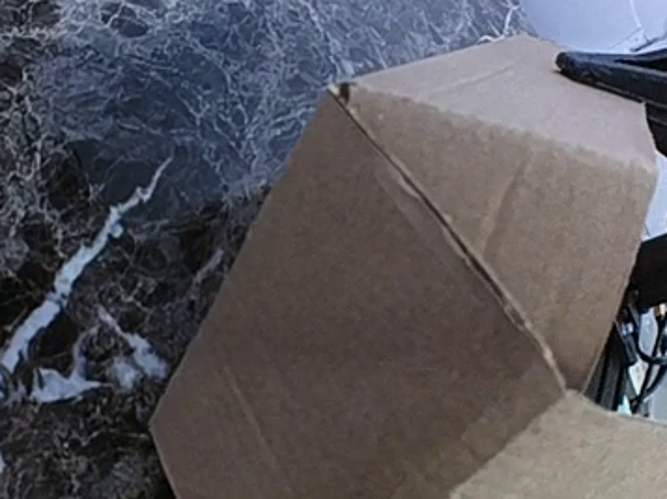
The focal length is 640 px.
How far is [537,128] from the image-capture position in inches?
3.64

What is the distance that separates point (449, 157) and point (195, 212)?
135mm

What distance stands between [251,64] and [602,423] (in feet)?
0.702

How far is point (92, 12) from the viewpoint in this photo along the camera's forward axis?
7.88 inches

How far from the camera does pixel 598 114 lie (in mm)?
113

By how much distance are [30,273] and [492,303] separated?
126 millimetres

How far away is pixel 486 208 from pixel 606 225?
0.058 ft

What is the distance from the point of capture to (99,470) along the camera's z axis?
156mm

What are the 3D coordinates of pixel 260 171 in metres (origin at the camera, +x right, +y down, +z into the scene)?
(-0.027, -0.030, 0.241)

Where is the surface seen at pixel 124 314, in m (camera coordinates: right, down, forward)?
(-0.060, 0.019, 0.177)

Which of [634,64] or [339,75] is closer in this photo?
[634,64]

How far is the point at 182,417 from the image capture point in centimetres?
13.6

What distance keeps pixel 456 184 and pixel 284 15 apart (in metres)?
0.227

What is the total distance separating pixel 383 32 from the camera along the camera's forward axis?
361mm

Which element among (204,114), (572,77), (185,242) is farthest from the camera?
(204,114)

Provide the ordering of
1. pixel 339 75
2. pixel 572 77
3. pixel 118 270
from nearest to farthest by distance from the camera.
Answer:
pixel 572 77, pixel 118 270, pixel 339 75

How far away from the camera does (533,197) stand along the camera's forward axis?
86 millimetres

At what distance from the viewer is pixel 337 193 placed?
0.325 feet

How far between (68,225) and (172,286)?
38 millimetres

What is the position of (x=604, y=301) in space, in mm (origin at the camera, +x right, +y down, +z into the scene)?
(39, 8, 86)

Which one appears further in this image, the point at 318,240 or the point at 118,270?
the point at 118,270

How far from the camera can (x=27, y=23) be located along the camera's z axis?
0.178 metres

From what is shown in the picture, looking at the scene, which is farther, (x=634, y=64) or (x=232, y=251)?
(x=232, y=251)
